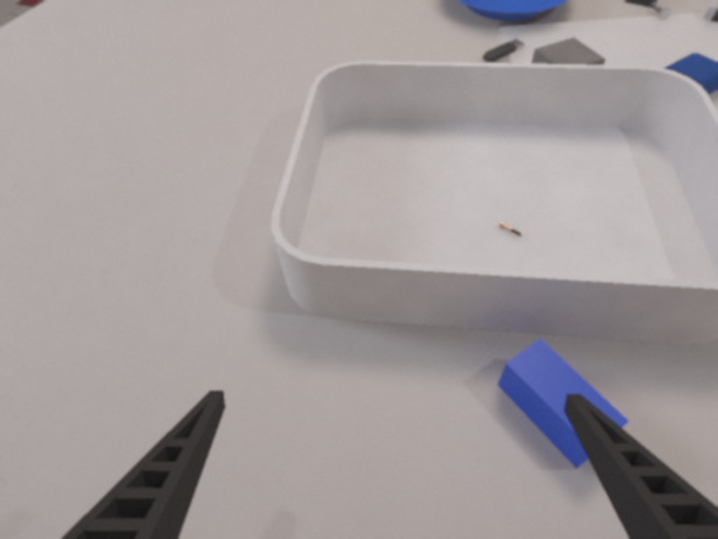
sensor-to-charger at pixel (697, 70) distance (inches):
17
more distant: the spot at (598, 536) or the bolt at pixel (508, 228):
bolt at pixel (508, 228)
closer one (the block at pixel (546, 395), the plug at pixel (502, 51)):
block
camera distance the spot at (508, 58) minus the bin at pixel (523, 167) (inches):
4
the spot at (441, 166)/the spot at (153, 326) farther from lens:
spot at (441, 166)
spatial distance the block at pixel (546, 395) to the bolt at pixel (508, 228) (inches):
5
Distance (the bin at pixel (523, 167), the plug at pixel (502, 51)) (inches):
7
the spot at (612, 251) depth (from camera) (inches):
13
